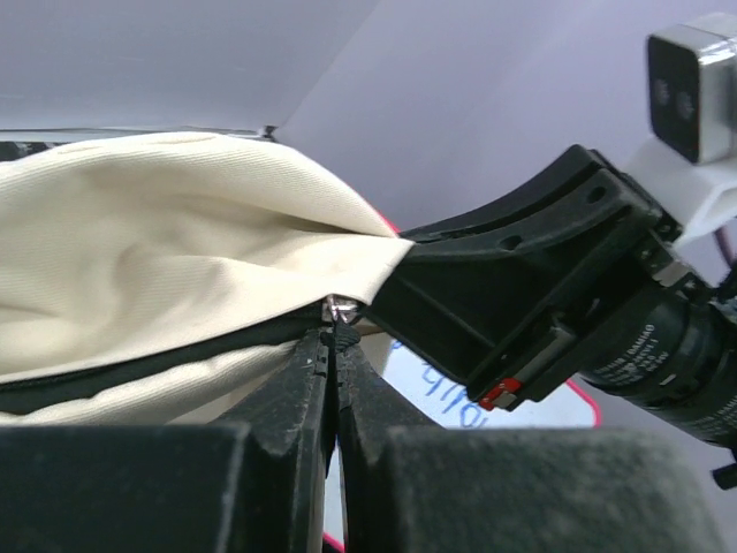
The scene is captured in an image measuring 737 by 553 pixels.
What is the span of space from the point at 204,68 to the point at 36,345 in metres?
0.644

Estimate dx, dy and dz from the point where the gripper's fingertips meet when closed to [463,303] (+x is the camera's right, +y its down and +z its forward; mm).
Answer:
(49, -8, 55)

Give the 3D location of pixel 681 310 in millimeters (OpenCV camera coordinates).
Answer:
(123, 13, 202)

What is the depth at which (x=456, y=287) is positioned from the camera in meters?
0.201

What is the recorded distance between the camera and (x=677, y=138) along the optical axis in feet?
0.605

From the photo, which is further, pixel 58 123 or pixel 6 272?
pixel 58 123

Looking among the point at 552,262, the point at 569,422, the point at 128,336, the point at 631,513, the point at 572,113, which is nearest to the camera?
the point at 631,513

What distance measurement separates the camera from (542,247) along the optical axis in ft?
0.593

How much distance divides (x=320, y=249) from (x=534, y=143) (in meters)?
0.611

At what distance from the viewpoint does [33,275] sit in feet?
0.455

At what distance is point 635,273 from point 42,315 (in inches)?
7.80

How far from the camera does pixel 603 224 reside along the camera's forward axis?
0.582 feet

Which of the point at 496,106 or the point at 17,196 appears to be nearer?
the point at 17,196

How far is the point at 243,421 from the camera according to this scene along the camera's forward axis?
79 millimetres

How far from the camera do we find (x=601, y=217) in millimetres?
174

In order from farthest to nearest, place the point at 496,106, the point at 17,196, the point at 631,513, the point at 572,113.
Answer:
the point at 496,106, the point at 572,113, the point at 17,196, the point at 631,513

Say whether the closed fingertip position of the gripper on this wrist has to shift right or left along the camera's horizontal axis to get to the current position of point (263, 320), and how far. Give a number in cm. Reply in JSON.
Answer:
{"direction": "left", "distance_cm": 1.9}

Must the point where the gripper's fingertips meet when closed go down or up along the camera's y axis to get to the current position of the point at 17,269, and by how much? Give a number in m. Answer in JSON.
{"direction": "up", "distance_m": 0.021}

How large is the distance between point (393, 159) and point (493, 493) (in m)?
0.813

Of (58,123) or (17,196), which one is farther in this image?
(58,123)

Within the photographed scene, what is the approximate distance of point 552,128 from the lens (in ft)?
2.232

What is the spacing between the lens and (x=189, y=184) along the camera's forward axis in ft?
0.469

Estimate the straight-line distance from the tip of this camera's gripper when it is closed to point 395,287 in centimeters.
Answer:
6.2

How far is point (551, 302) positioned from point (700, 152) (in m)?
0.070

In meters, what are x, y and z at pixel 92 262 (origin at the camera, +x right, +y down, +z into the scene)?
(-0.084, -0.004, 0.145)

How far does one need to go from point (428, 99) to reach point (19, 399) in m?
0.731

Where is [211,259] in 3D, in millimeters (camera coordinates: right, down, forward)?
(-49, -5, 151)
